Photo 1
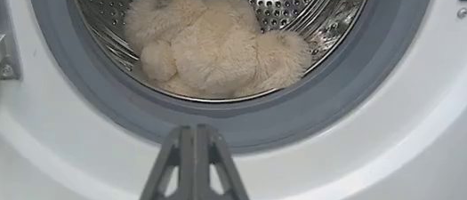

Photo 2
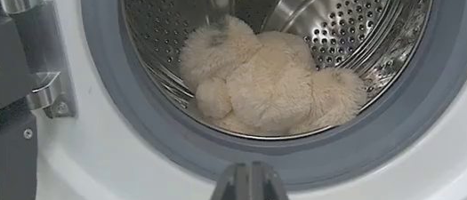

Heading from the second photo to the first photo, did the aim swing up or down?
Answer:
Down.
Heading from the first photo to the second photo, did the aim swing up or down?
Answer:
Up.
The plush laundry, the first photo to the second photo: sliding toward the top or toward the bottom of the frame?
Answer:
Toward the bottom.
